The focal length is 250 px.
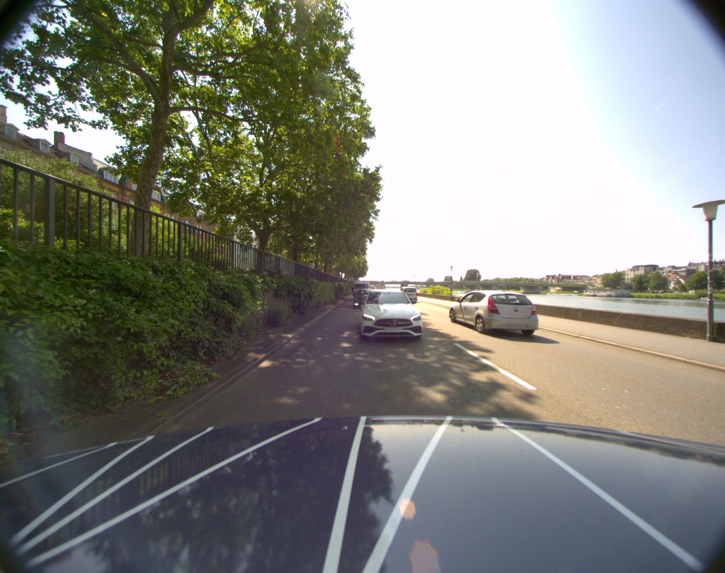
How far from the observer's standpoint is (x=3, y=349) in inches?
82.1

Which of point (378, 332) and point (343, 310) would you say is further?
point (343, 310)

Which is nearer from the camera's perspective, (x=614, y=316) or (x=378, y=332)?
(x=378, y=332)

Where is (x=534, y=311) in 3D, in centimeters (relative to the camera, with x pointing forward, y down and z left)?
(693, 60, -464)

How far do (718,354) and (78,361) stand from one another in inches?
499

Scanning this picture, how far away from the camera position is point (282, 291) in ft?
32.6

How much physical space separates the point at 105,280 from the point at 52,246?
0.65 m

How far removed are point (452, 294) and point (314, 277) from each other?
2000 cm

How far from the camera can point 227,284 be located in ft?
18.9

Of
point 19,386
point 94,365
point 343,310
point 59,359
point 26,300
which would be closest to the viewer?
point 19,386

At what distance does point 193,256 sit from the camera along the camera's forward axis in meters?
5.23

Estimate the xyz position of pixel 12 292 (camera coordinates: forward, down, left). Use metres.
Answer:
(2.27, 0.03, 3.14)

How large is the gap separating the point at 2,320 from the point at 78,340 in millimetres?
582

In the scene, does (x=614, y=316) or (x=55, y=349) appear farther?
(x=614, y=316)

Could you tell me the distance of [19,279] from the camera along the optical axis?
240 centimetres

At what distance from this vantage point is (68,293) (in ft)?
8.89

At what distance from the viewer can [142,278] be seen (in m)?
3.73

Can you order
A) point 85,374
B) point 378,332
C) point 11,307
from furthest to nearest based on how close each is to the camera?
point 378,332 > point 85,374 > point 11,307

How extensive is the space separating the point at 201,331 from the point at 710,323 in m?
13.0

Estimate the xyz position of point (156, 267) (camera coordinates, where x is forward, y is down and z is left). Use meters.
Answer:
(4.32, -0.38, 3.52)

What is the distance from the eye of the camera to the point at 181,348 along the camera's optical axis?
4176 mm

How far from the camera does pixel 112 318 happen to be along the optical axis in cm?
297

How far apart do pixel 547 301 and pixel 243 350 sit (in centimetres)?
815
